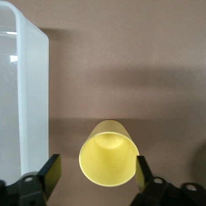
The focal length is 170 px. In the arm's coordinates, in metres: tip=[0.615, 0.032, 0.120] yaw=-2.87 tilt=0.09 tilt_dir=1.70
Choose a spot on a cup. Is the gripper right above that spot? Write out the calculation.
Cup: pixel (108, 159)
Spot straight below the gripper: (103, 127)
Offset right in the picture ≈ 0.008 m
Offset up in the picture ≈ -0.046 m
Picture right, in the arm's axes = (cos(yaw), sin(yaw)) = (cos(-2.87), sin(-2.87)) = (-0.963, -0.268)
Picture up, in the arm's axes = (-sin(yaw), cos(yaw)) = (0.268, -0.963)
Move = offset right × picture right + offset up × picture up = 0.008 × (-0.963, -0.268) + (-0.046) × (0.268, -0.963) = (-0.020, 0.042) m
Goal = tip + move = (0.615, 0.032) + (-0.020, 0.042) = (0.595, 0.074) m
Length of the move = √((-0.020)² + 0.042²) = 0.047 m
Lined up (within 0.02 m)? 0.047 ≥ 0.02, so no
